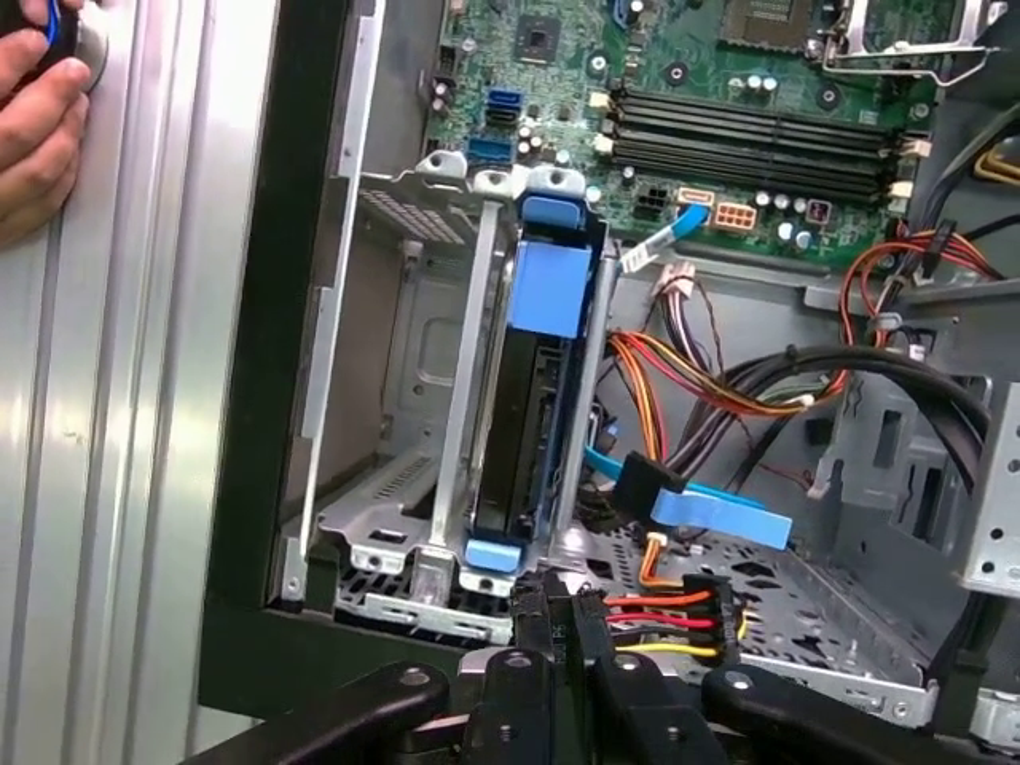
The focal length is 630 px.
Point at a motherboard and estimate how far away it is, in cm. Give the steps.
Location: (681, 102)
Endpoints: (430, 78), (928, 146)
Size in pixels = √((928 - 430)² + (146 - 78)²) = 503 px
Actual size ≈ 23.7 cm
Depth = focal length × actual size / size in pixels = 630 × 23.7 / 503 = 29.7 cm
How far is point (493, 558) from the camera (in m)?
0.19
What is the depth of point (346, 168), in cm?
17.9
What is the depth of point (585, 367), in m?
0.20
